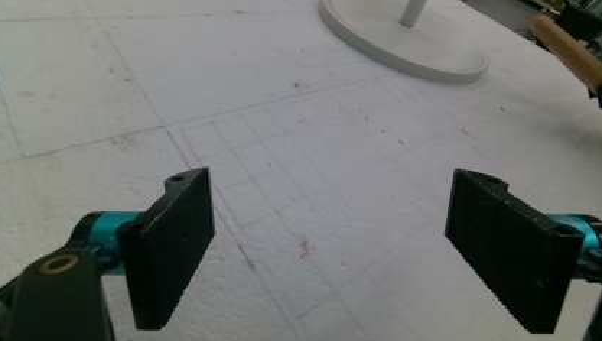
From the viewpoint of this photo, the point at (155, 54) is 22.9 centimeters away.
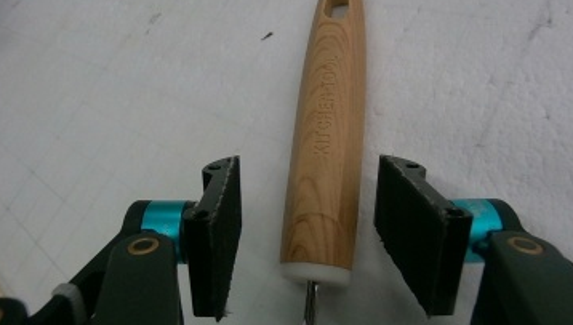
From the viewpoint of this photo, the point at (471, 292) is 9.7 centimeters away.
